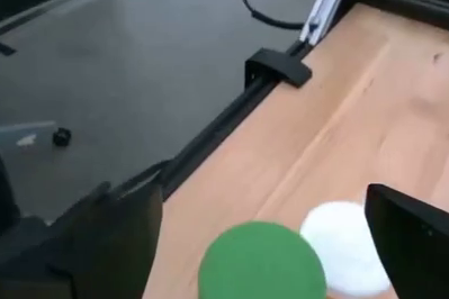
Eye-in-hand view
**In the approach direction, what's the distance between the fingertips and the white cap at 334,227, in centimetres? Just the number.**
3.9

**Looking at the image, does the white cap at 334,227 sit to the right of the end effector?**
Yes

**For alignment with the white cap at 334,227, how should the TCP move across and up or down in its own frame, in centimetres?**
right 3.3 / down 3.8

